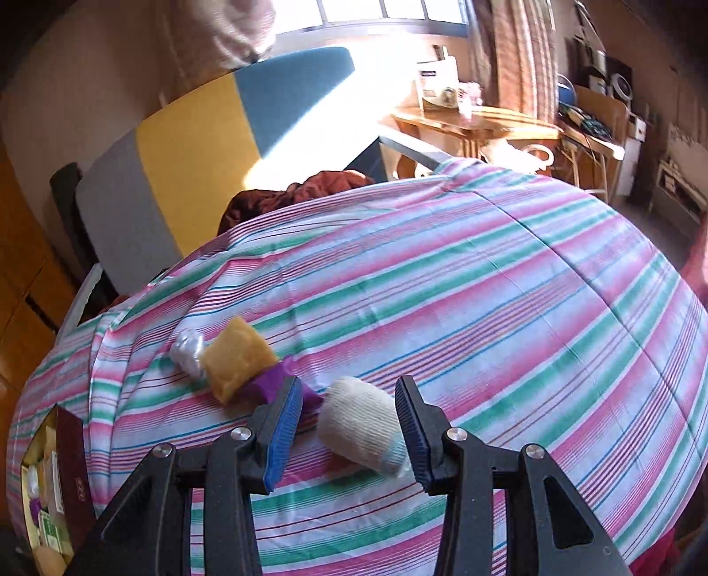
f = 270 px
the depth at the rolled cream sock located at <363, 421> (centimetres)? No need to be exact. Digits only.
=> 16
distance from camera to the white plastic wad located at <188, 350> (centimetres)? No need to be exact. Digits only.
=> 24
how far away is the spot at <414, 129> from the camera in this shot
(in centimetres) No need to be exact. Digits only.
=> 94
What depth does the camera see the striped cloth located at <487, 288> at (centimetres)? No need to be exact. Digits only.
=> 26
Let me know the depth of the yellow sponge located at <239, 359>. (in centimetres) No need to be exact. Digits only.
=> 23
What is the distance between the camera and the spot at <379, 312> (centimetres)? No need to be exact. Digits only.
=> 27
